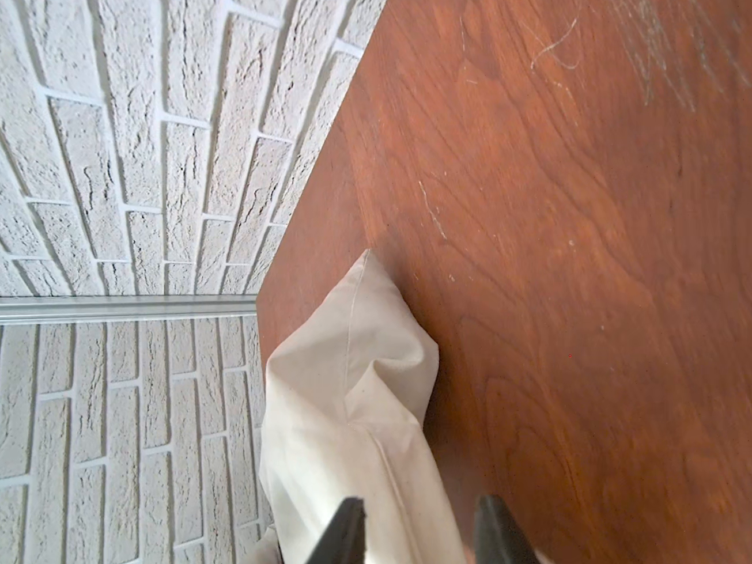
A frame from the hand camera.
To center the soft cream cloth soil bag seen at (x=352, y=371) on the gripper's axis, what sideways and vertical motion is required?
left 4.2 centimetres / down 4.5 centimetres
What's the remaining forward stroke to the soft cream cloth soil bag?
11.8 centimetres
